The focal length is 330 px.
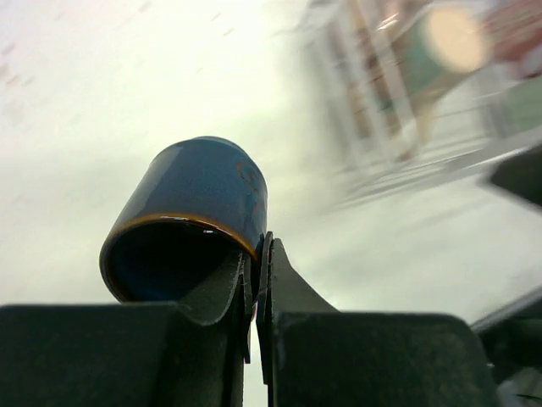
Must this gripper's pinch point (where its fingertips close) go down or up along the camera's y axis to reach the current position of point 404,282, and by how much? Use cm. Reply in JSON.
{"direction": "down", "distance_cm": 8.1}

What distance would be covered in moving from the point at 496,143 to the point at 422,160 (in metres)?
0.151

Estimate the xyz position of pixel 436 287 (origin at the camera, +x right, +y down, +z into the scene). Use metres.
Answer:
(0.229, 0.117, 0.468)

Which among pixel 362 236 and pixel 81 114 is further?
pixel 362 236

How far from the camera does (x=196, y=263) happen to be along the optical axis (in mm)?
159

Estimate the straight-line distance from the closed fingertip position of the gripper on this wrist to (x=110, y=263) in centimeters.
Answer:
6.0

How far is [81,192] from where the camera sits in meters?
0.357

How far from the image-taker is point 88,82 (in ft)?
1.250

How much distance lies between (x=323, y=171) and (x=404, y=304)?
0.695 ft

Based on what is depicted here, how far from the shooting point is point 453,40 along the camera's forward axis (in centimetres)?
31.0

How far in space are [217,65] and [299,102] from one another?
120 millimetres

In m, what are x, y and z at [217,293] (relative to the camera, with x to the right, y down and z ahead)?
(-0.017, 0.026, 0.097)

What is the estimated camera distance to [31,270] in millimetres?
330

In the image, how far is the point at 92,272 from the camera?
13.61 inches

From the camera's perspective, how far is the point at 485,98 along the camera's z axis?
57.1 cm

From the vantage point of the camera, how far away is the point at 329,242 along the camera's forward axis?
433 millimetres

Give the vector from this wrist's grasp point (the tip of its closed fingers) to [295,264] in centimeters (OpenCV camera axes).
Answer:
(3.2, 4.8, 26.4)

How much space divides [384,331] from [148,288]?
126 mm

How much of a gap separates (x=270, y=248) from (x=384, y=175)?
1.266 feet

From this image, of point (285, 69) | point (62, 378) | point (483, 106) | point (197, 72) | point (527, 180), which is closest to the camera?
point (62, 378)

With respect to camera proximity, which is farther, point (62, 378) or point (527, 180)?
point (527, 180)

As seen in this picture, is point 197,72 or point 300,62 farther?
point 300,62

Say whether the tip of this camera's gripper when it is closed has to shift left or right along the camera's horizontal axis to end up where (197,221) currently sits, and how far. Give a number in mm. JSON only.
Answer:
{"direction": "left", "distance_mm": 19}

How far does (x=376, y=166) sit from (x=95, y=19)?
411 millimetres

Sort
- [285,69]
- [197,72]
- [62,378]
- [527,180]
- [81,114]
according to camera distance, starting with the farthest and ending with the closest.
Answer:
[285,69]
[197,72]
[81,114]
[527,180]
[62,378]

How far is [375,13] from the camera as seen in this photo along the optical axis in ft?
1.171

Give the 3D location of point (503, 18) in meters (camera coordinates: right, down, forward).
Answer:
(0.338, -0.279, 0.487)
